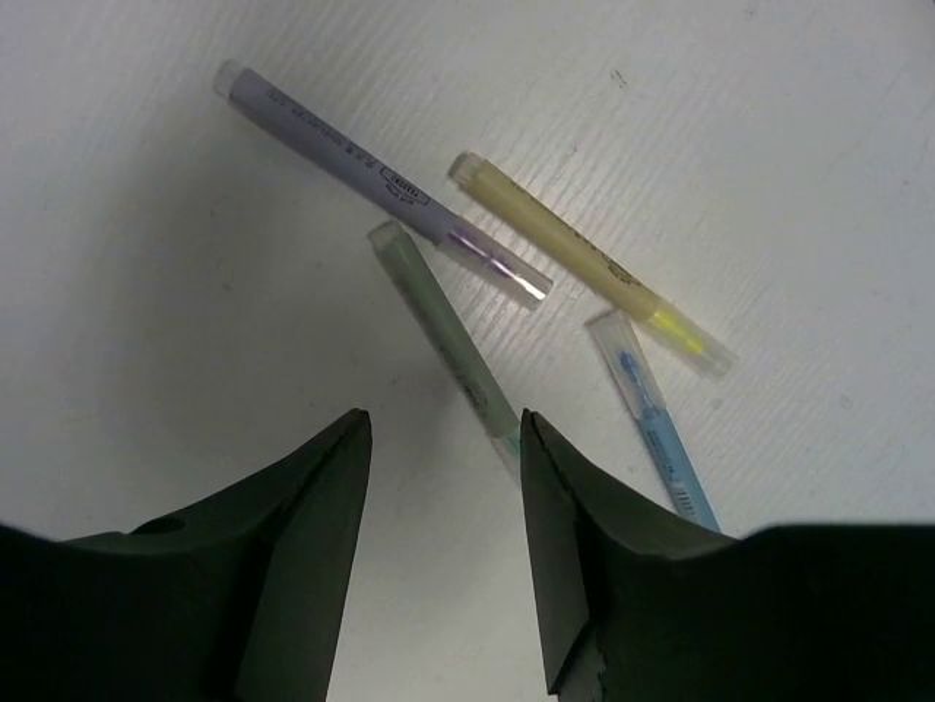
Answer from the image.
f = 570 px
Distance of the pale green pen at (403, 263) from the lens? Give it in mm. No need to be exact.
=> 186mm.
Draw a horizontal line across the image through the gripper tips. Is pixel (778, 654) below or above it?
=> Below.
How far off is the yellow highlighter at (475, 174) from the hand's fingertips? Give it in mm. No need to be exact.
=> 82mm.
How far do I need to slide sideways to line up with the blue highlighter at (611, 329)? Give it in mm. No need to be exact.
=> Right by 57mm.
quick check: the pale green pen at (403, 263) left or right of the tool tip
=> Left.
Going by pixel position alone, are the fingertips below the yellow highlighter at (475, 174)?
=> Yes.
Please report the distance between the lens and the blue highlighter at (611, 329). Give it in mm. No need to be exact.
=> 202mm.
